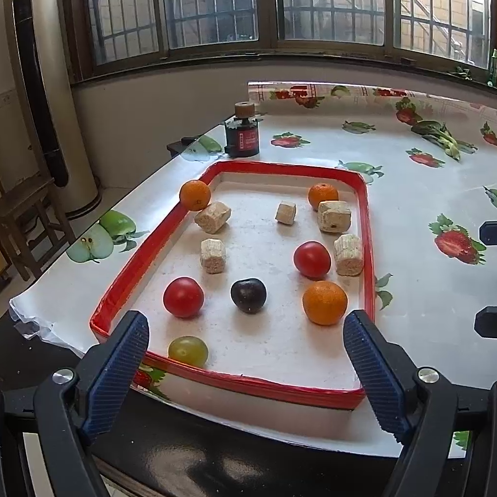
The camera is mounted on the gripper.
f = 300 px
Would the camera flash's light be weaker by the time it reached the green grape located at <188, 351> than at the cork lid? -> no
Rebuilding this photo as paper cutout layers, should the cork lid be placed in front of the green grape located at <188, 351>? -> no
